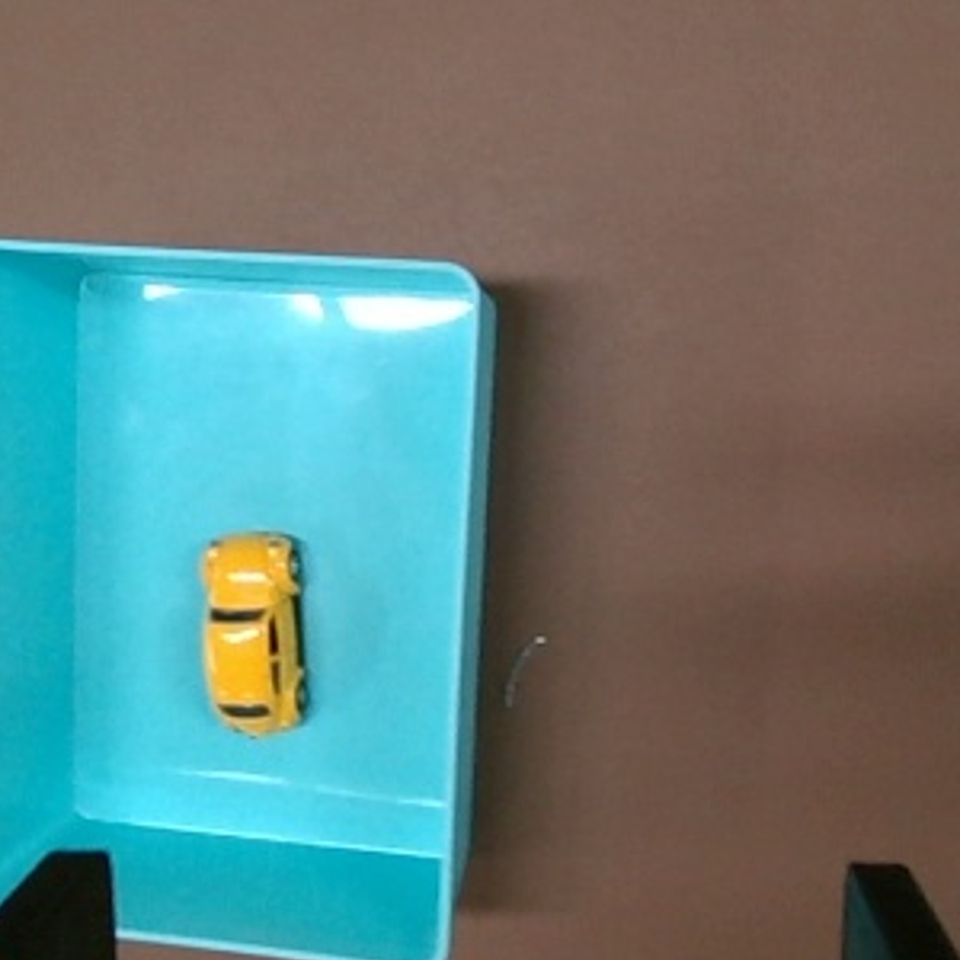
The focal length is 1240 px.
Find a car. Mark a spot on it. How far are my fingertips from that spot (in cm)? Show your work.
Where the fingertips would meet: pixel (482, 933), depth ≈ 16.4 cm
Car: pixel (248, 564), depth ≈ 62.6 cm
Forward = object depth − fingertip depth = 62.6 − 16.4 = 46.2 cm
Right of the fingertips ≈ -14.7 cm
Down from the fingertips ≈ -1.2 cm
Distance = √(forward² + right² + down²) = √(46.2² + (-14.7)² + (-1.2)²) = 48.5 cm
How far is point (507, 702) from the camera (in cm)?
64.8
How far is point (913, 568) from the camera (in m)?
0.617
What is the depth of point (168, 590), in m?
0.665
